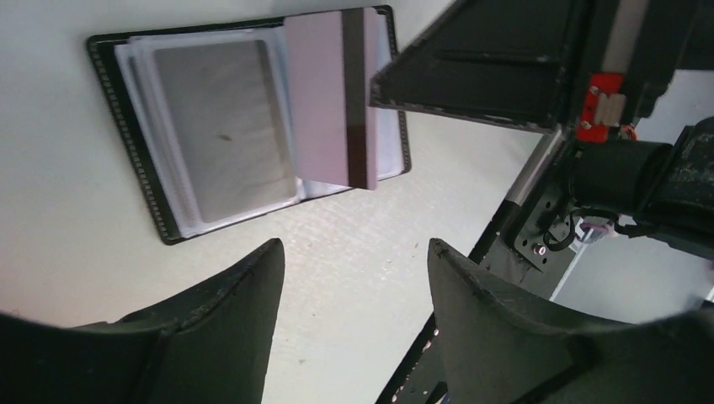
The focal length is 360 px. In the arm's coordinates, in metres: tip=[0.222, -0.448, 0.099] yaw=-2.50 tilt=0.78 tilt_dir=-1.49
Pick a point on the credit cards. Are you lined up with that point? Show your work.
Credit cards: pixel (333, 101)
Where the gripper would land if it went straight down: (292, 203)
Error right in the image ≈ 0.014 m
Error up in the image ≈ 0.059 m
Image right, in the arm's axes = (cos(yaw), sin(yaw)) = (cos(-2.50), sin(-2.50)) = (-0.801, -0.598)
Image up, in the arm's axes = (-sin(yaw), cos(yaw)) = (0.598, -0.801)
Move = error right × image right + error up × image up = 0.014 × (-0.801, -0.598) + 0.059 × (0.598, -0.801) = (0.024, -0.056) m
New position = tip + move = (0.222, -0.448) + (0.024, -0.056) = (0.246, -0.504) m
Distance to move = √(0.024² + (-0.056)²) = 0.061 m
Lined up (within 0.02 m)? 0.061 ≥ 0.02, so no
